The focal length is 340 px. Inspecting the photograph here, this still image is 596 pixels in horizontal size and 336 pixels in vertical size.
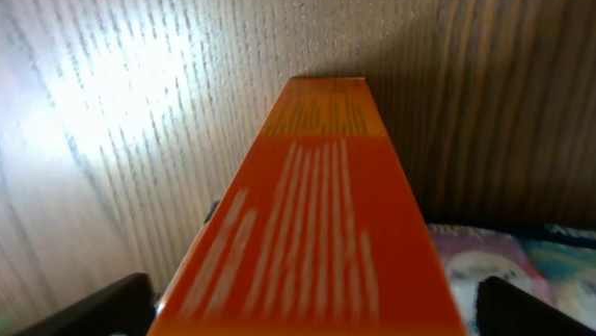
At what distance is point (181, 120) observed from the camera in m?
0.178

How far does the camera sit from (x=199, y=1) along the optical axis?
0.152 meters

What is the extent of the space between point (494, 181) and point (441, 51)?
78mm

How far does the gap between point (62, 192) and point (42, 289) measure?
0.090 metres

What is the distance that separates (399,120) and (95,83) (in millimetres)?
153

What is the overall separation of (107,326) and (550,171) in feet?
0.677

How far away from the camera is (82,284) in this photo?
0.237 m

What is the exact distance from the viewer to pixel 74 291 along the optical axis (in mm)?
241

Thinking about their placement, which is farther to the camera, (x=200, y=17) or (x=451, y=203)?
(x=451, y=203)

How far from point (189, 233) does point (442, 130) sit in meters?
0.158

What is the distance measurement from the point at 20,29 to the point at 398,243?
19.7 cm

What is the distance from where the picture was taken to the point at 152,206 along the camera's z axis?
203 mm

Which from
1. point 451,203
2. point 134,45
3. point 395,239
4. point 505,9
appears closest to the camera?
point 395,239

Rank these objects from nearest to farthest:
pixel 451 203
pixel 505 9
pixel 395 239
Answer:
1. pixel 395 239
2. pixel 505 9
3. pixel 451 203

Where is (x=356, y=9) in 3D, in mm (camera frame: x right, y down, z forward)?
(26, -69, 148)

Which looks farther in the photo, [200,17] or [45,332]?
[200,17]

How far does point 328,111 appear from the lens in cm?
12.2

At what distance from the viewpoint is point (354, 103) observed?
131 mm

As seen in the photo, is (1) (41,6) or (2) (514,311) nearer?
(2) (514,311)

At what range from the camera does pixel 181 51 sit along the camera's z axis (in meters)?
0.163

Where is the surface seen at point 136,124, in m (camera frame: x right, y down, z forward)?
(-0.084, -0.023, 0.181)

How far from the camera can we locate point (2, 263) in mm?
233

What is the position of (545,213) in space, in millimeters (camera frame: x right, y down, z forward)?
(142, 26, 184)
